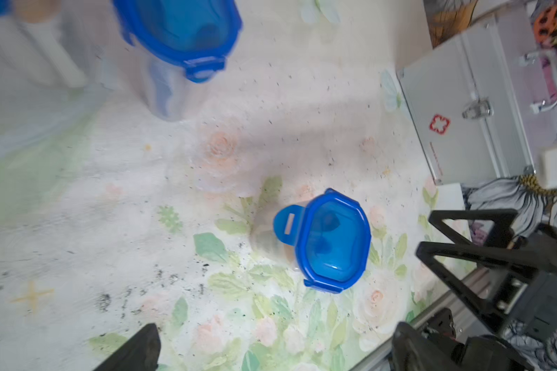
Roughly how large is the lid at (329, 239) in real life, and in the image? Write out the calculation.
Real span ≈ 8.3 cm
Opposite edges: (308, 203), (354, 282)
Apparent span = √((354 − 308)² + (282 − 203)²) = 91 px
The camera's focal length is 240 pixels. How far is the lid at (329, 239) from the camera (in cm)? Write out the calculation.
Depth = focal length × real span / apparent span = 240 × 8.3 / 91 = 21.9 cm
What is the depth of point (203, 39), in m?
0.18
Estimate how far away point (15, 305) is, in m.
0.22
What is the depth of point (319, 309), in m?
0.38
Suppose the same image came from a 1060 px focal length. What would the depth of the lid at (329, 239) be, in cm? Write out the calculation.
Depth = focal length × real span / apparent span = 1060 × 8.3 / 91 = 96.7 cm
